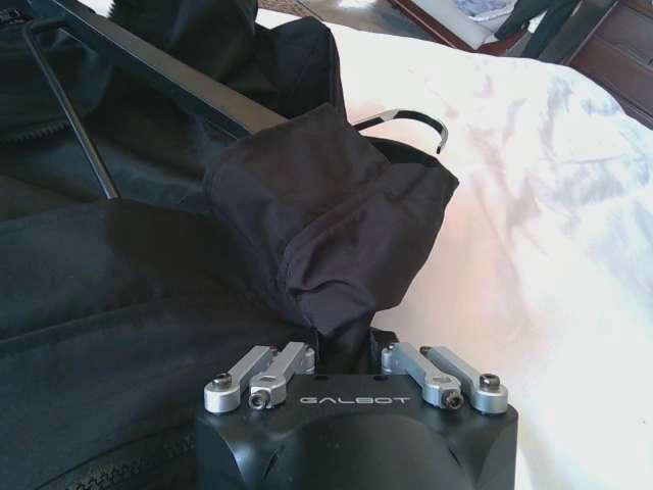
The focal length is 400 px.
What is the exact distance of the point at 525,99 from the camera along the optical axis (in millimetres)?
840

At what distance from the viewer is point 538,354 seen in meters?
0.326

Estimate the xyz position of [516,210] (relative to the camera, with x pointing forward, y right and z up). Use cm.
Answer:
(46.0, 22.5, 4.2)

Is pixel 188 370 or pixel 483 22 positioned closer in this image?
pixel 188 370

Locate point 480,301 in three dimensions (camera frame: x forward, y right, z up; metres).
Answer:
(0.345, 0.137, -0.047)

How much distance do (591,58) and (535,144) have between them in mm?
2398

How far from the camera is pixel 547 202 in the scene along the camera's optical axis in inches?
19.98

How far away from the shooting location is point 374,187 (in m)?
0.220

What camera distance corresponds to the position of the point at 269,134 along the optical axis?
0.217 metres

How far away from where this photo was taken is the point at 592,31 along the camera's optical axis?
2397 millimetres

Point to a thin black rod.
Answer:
(154, 78)

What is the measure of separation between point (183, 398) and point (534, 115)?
844 millimetres

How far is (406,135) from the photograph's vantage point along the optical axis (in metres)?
0.476

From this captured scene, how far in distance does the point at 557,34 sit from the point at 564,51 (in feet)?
1.001

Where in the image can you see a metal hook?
(409, 115)

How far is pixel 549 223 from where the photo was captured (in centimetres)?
47.5

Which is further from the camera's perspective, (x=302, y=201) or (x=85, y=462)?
(x=302, y=201)

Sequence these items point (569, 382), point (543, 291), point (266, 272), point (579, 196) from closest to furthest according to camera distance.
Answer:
point (266, 272) → point (569, 382) → point (543, 291) → point (579, 196)

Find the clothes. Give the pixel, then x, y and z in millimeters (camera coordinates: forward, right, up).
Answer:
(327,213), at (199, 2, 17)

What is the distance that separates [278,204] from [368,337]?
7.8 cm
